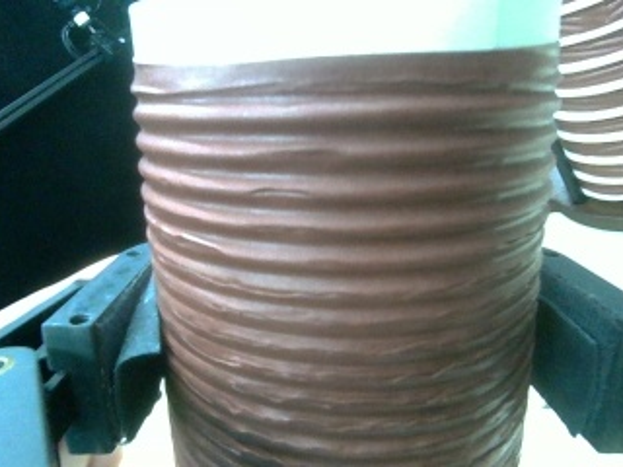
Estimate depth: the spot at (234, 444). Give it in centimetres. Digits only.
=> 6.4
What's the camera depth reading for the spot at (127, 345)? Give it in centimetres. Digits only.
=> 6.8
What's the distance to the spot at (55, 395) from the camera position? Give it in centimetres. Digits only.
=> 6.0
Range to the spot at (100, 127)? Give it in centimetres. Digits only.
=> 130.9
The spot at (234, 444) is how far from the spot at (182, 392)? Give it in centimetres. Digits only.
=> 1.2
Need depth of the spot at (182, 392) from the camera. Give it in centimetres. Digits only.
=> 6.8
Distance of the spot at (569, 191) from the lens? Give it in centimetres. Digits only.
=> 25.5
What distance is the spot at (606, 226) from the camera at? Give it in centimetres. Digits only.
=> 24.2
